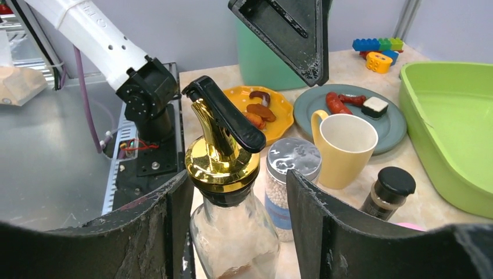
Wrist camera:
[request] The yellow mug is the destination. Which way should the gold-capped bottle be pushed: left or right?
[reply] right
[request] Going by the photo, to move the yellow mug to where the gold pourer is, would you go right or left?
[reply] left
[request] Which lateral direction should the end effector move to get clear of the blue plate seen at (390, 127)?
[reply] left
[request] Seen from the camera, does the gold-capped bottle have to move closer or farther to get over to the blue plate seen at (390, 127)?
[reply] farther
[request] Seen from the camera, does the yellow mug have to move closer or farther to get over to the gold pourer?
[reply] closer
